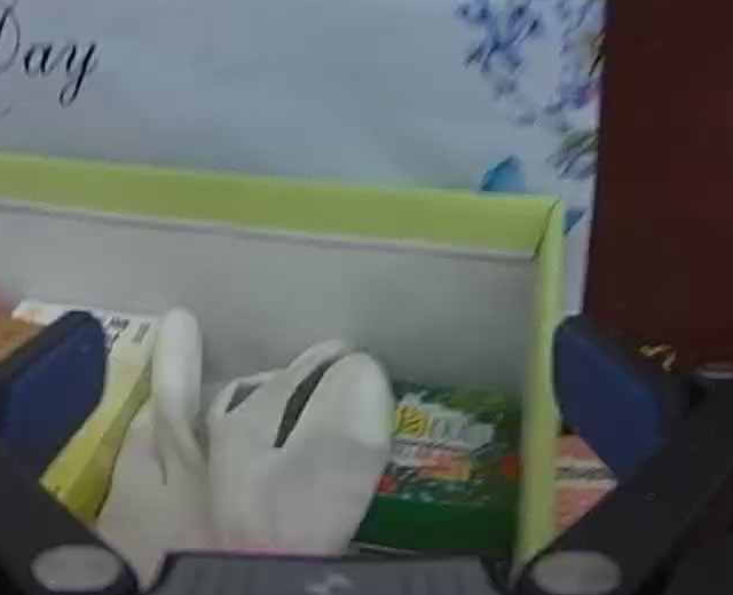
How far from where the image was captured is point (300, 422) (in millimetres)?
228

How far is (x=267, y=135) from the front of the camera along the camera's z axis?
255mm

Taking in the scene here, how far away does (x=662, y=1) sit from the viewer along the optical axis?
214mm

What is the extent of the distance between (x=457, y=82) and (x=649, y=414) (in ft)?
0.515

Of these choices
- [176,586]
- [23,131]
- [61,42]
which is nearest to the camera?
[176,586]

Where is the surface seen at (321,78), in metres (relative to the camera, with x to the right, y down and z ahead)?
(-0.013, -0.064, 0.242)

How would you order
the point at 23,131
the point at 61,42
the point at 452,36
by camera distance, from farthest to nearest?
the point at 23,131
the point at 61,42
the point at 452,36

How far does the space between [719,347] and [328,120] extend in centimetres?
15.1

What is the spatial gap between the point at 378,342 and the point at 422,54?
9.7cm

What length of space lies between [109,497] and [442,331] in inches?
4.59

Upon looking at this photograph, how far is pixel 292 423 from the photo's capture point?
232 millimetres

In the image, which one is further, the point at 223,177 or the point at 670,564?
the point at 223,177

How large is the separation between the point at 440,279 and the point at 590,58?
81 mm

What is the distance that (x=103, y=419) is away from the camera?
25.8cm

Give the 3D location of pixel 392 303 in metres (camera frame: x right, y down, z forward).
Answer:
(0.008, 0.002, 0.272)

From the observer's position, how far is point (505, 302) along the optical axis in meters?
0.263

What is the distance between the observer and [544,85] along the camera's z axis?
0.761 feet

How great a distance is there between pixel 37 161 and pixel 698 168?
8.41 inches

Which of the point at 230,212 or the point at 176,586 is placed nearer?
the point at 176,586

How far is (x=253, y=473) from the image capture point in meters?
0.216

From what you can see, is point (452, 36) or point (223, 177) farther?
point (223, 177)

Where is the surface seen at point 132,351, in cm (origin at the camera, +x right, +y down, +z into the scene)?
(-8.0, 2.0, 28.6)

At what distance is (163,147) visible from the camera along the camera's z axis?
0.866 feet
